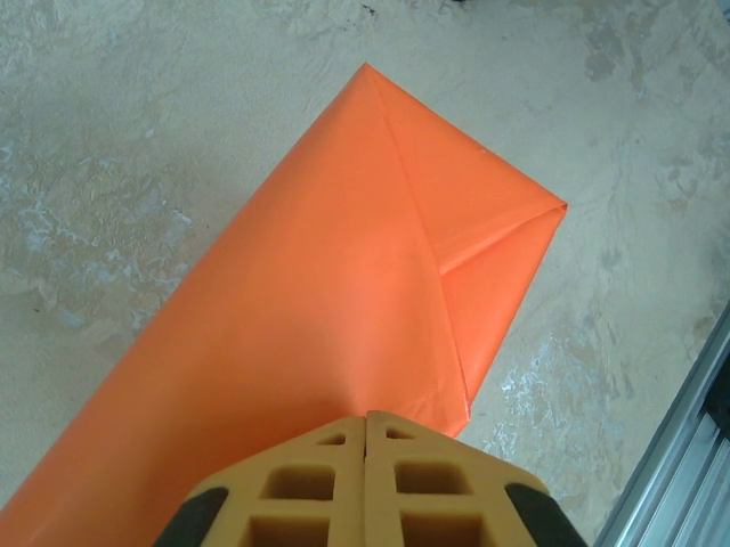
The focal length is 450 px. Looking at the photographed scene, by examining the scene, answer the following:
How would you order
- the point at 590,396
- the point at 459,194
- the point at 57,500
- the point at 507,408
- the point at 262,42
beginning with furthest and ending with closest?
the point at 590,396 > the point at 507,408 > the point at 262,42 > the point at 459,194 > the point at 57,500

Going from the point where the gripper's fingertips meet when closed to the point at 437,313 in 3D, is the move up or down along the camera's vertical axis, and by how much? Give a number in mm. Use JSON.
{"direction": "up", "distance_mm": 24}

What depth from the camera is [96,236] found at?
0.701 ft

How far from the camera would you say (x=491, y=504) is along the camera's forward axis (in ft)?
0.193

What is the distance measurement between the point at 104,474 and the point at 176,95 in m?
0.210

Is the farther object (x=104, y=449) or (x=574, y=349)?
(x=574, y=349)

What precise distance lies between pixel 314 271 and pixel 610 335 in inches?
12.43

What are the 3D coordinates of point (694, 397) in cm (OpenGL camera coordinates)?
(27.3, -10.4, -36.0)

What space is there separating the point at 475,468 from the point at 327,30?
278mm

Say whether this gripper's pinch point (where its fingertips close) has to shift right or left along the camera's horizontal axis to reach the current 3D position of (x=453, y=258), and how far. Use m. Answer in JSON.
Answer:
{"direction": "right", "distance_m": 0.021}

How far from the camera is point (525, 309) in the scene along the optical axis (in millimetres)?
306

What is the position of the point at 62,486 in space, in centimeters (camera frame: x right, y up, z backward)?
(-5.4, -3.9, -7.9)

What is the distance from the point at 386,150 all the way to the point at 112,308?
0.562 feet

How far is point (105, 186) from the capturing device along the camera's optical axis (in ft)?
0.715

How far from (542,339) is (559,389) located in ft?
0.123

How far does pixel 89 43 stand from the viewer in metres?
0.223

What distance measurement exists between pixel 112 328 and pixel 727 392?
1.504 feet

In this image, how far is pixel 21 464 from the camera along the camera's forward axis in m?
0.192

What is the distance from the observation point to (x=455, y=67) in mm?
310

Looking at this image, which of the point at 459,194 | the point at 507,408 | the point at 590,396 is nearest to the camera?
the point at 459,194

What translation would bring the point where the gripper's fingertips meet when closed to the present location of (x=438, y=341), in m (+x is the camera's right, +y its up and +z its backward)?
(0.017, 0.018, -0.007)

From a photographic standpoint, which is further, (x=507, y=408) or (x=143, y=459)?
(x=507, y=408)

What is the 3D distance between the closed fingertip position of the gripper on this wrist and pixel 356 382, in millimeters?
11

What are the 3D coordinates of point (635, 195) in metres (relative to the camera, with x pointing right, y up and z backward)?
(0.228, 0.062, -0.365)

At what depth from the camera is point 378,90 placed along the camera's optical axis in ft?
0.361

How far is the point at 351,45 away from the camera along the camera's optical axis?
0.920 feet

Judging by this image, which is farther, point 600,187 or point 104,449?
point 600,187
